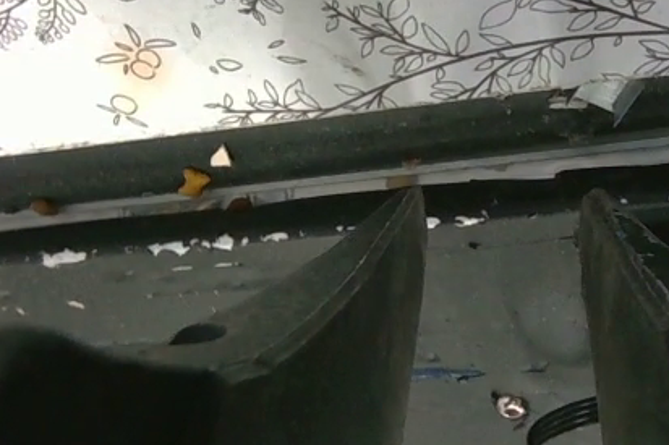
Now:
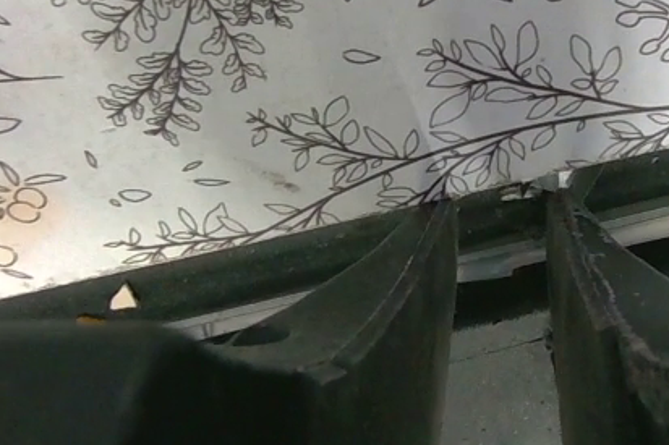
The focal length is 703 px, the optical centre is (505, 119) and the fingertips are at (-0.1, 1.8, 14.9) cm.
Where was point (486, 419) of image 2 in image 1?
[518, 304]
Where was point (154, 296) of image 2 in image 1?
[246, 159]
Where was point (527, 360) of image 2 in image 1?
[557, 255]
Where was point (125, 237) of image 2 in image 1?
[221, 100]
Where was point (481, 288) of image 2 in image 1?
[524, 186]
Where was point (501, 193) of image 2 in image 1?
[549, 101]
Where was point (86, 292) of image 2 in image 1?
[191, 146]
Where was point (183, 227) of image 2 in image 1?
[267, 97]
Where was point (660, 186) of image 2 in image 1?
out of view
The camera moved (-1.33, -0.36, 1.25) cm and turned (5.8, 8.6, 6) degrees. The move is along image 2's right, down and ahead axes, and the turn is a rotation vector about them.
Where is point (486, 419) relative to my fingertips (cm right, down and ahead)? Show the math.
In image 1: (518, 304)
Lens distortion: small
Without the rotation = (518, 304) rotated by (-5.8, -8.6, -6) degrees = (435, 387)
Shift in x = 435 - 486 = -51 px
Pixels from centre = 435 - 505 = -70 px
Depth = (focal length · move right - pixels from centre · move ahead) / shift = (703 · (-1.33) - (-70) · 1.25) / (-51) = (-934.99 - (-87.5)) / (-51) = -847.49 / (-51) = 16.6 cm
Right of the camera = (x - centre x) · depth / focal length = (486 - 505) · 16.6 / 703 = -0.4 cm
Down from the camera = (y - centre y) · depth / focal length = (419 - 119) · 16.6 / 703 = 7.1 cm
Offset = (right, down, depth) - fingertips = (-0.4, 7.1, 16.6) - (-0.1, 1.8, 14.9) = (-0.3, 5.3, 1.7) cm
Between the fingers? no
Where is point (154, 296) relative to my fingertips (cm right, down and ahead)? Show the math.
In image 1: (246, 159)
Lens distortion: small
Without the rotation = (246, 159) rotated by (-5.8, -8.6, -6) degrees = (124, 272)
Shift in x = 124 - 154 = -30 px
Pixels from centre = 124 - 505 = -381 px
Depth = (focal length · move right - pixels from centre · move ahead) / shift = (703 · (-1.33) - (-381) · 1.25) / (-30) = (-934.99 - (-476.25)) / (-30) = -458.74 / (-30) = 15.3 cm
Right of the camera = (x - centre x) · depth / focal length = (154 - 505) · 15.3 / 703 = -7.6 cm
Down from the camera = (y - centre y) · depth / focal length = (296 - 119) · 15.3 / 703 = 3.9 cm
Offset = (right, down, depth) - fingertips = (-7.6, 3.9, 15.3) - (-0.1, 1.8, 14.9) = (-7.5, 2.1, 0.4) cm
Between the fingers? no
